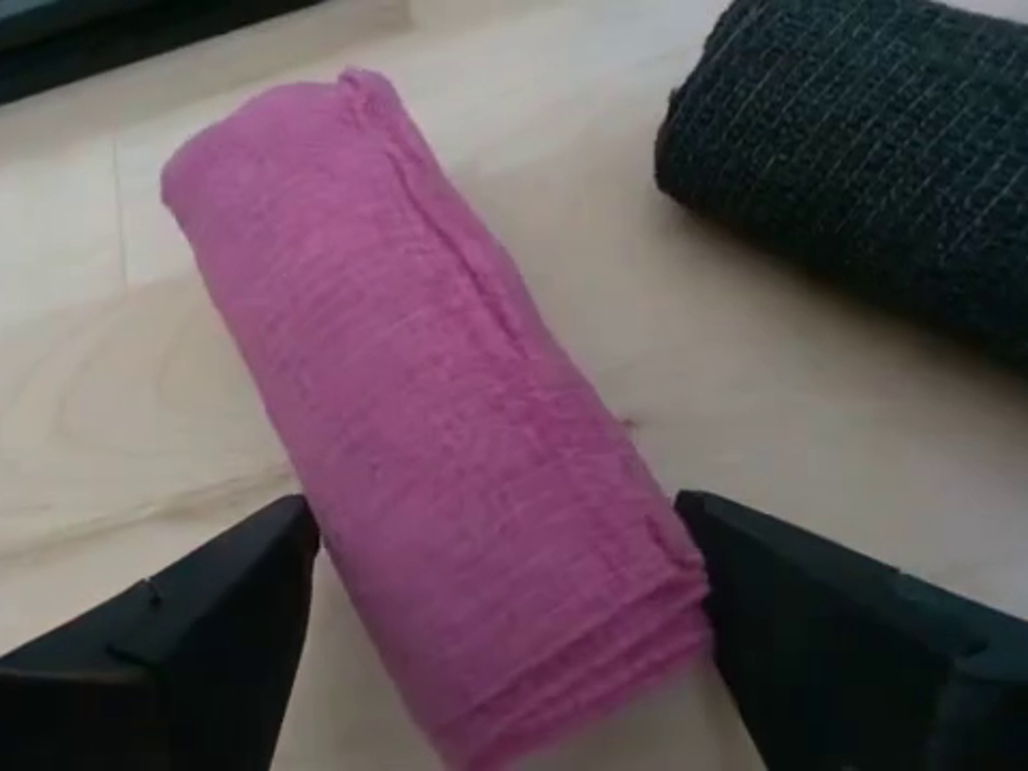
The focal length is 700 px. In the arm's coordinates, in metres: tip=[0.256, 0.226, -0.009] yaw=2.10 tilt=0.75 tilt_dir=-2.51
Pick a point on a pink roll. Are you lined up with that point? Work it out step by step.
Pink roll: at (431, 407)
Going straight down, the gripper lands at: (500, 514)
Gap right in the image ≈ -0.008 m
Gap up in the image ≈ 0.008 m
Image right, in the arm's axes = (cos(yaw), sin(yaw)) = (cos(2.10), sin(2.10)) = (-0.505, 0.863)
Image up, in the arm's axes = (-sin(yaw), cos(yaw)) = (-0.863, -0.505)
Move = gap right × image right + gap up × image up = -0.008 × (-0.505, 0.863) + 0.008 × (-0.863, -0.505) = (-0.003, -0.011) m
Target = tip + move = (0.256, 0.226) + (-0.003, -0.011) = (0.253, 0.215) m
Distance to move = √((-0.003)² + (-0.011)²) = 0.011 m
Lined up (within 0.02 m)? 0.011 < 0.02, so yes
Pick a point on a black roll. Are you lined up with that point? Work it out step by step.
Black roll: at (904, 174)
Going straight down, the gripper lands at: (500, 514)
Gap right in the image ≈ 0.061 m
Gap up in the image ≈ 0.043 m
Image right, in the arm's axes = (cos(yaw), sin(yaw)) = (cos(2.10), sin(2.10)) = (-0.505, 0.863)
Image up, in the arm's axes = (-sin(yaw), cos(yaw)) = (-0.863, -0.505)
Move = gap right × image right + gap up × image up = 0.061 × (-0.505, 0.863) + 0.043 × (-0.863, -0.505) = (-0.068, 0.031) m
Target = tip + move = (0.256, 0.226) + (-0.068, 0.031) = (0.188, 0.257) m
Distance to move = √((-0.068)² + 0.031²) = 0.075 m
Lined up (within 0.02 m)? 0.075 ≥ 0.02, so no
